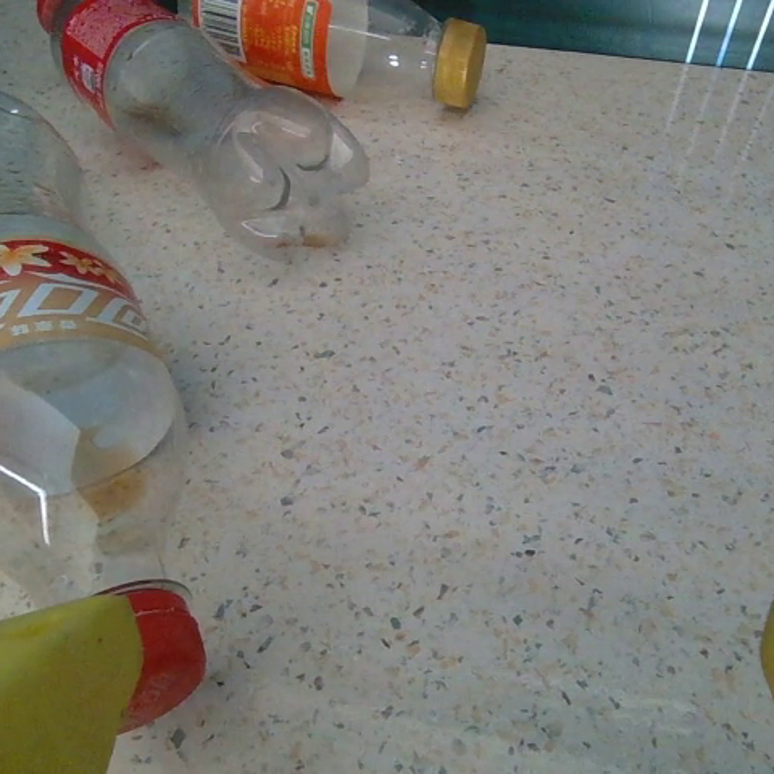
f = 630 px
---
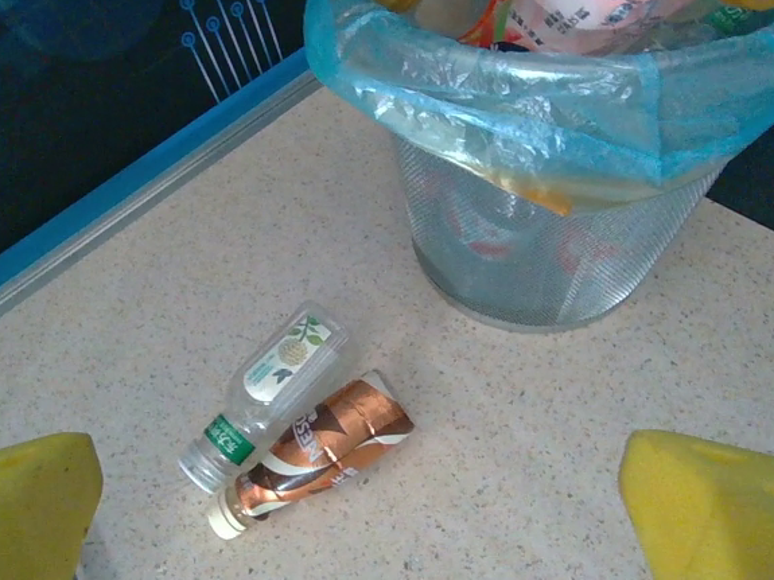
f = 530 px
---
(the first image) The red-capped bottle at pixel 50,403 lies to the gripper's left.
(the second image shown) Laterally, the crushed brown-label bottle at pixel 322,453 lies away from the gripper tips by 2.2 centimeters to the left.
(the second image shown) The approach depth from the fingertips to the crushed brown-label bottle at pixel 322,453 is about 20.2 centimeters.
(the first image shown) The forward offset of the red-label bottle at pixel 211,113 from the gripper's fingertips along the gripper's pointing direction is 19.9 centimeters.
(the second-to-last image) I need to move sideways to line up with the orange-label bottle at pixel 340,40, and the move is 5.3 centimeters to the left.
